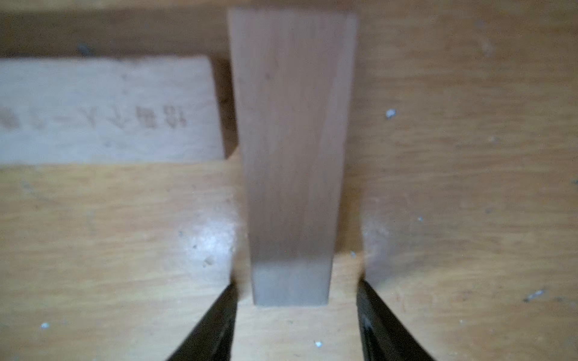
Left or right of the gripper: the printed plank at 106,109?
left
